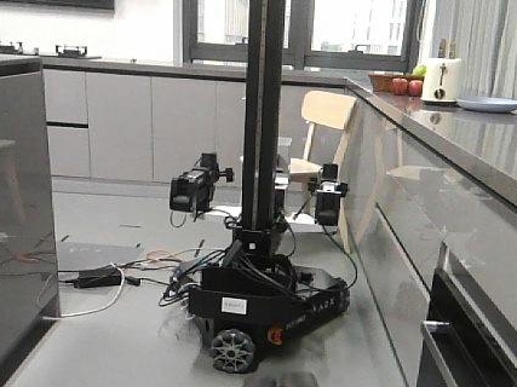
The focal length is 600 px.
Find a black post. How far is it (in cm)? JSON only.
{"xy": [263, 136], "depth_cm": 202.9}
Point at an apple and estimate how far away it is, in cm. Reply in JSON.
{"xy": [397, 84], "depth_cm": 248.5}
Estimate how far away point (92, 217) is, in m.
3.535
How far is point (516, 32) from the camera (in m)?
2.738
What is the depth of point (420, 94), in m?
2.431
